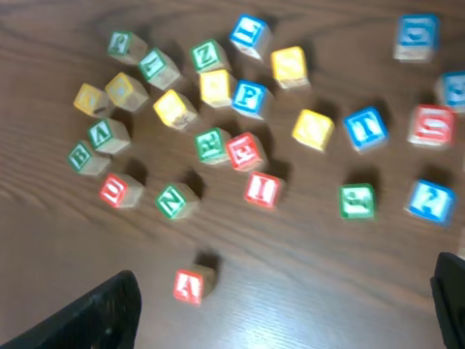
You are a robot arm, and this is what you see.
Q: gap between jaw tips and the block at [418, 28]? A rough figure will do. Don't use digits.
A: Twenty-nine centimetres
